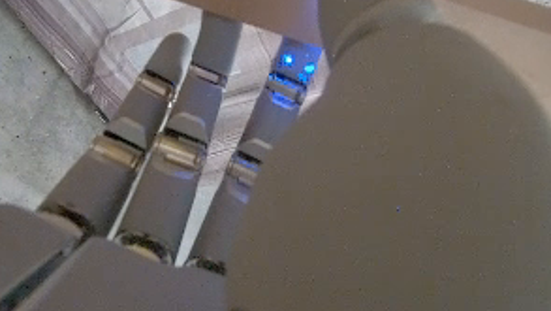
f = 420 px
Say the depth of the surface at [17, 151].
a) 0.347 m
b) 0.182 m
c) 0.663 m
Answer:
c) 0.663 m
How far does the camera sit from the surface at [42, 17]?
a) 0.095 m
b) 0.659 m
c) 0.181 m
d) 0.346 m
Answer:
b) 0.659 m
please estimate depth for the surface at [0, 163]
a) 1.119 m
b) 0.628 m
Answer:
b) 0.628 m
Checking: how far is the surface at [47, 53] from my camera right now?
a) 2.926 m
b) 0.769 m
c) 1.501 m
d) 0.395 m
Answer:
b) 0.769 m
Estimate the distance between the camera and the surface at [6, 115].
a) 0.657 m
b) 1.085 m
c) 1.794 m
Answer:
a) 0.657 m
What distance is the surface at [85, 102] from the camera at?
a) 0.843 m
b) 1.712 m
Answer:
a) 0.843 m
